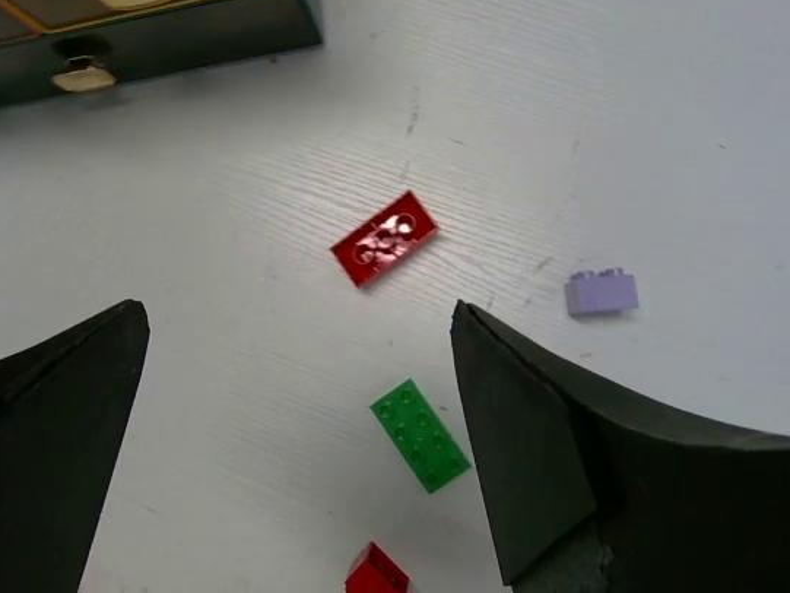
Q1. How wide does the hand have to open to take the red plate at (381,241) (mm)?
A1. 33

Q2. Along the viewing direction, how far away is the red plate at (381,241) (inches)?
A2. 14.3

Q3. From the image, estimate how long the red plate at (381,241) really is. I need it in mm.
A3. 62

